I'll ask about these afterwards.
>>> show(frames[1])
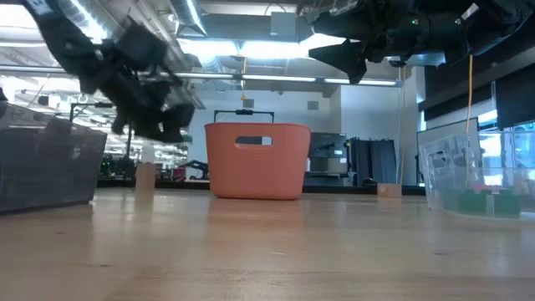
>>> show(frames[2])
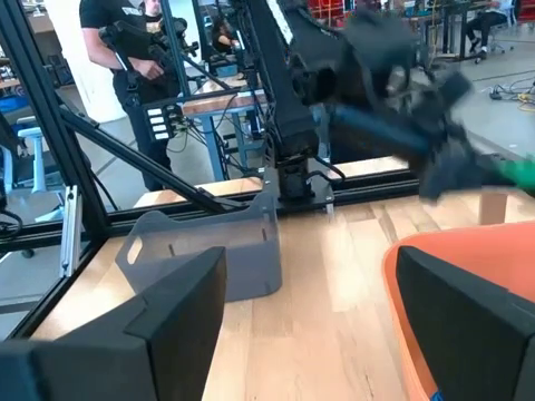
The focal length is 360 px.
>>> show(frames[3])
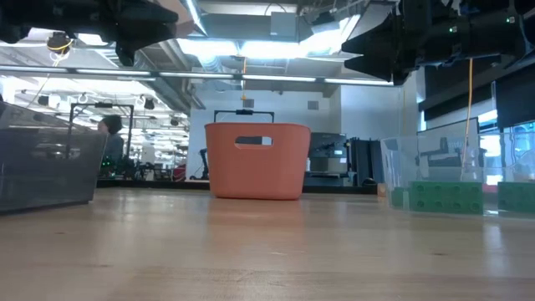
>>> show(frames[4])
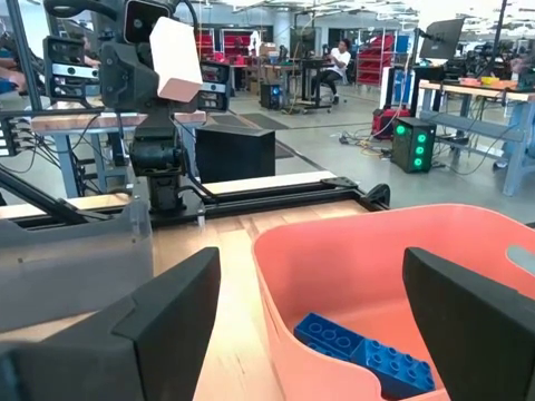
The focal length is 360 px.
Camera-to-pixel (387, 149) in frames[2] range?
15.2 inches.
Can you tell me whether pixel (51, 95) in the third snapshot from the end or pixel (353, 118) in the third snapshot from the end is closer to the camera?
Pixel (353, 118) in the third snapshot from the end.
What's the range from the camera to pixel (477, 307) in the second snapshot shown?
2.7 inches.
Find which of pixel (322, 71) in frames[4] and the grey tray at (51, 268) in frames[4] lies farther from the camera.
Pixel (322, 71) in frames[4].
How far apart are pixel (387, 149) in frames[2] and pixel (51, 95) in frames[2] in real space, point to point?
19.6 inches.
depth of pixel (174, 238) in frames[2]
21.7 inches.
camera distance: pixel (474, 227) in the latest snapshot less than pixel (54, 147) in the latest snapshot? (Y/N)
Y.
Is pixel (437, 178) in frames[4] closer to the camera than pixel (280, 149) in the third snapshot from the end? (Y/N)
N.
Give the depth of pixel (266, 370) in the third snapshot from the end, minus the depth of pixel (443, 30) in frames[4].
-122.5 inches.
